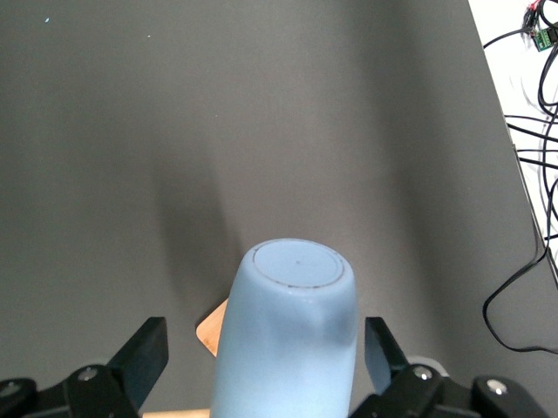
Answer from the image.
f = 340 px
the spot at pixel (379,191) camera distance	49.3 cm
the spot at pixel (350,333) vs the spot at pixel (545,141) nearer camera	the spot at pixel (350,333)
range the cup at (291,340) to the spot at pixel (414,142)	43.8 cm
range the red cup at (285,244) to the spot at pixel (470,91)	red cup not found
